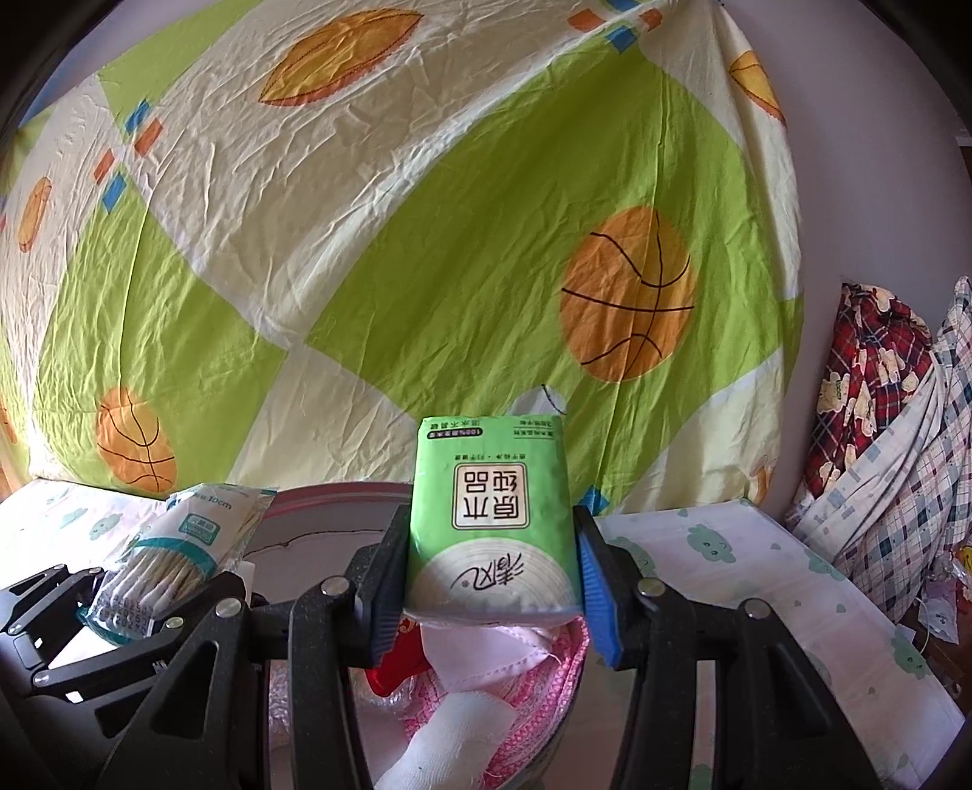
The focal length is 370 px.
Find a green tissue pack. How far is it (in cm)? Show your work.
Position in the image: (494, 547)
Opposite edges: (410, 521), (572, 521)
Size in the image = 572 - 410 = 162 px
Real size ≈ 4.7 cm
Distance = focal length × real size / size in the image = 370 × 4.7 / 162 = 10.7 cm
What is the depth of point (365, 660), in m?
0.063
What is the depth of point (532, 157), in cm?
26.2
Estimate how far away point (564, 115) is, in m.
0.245
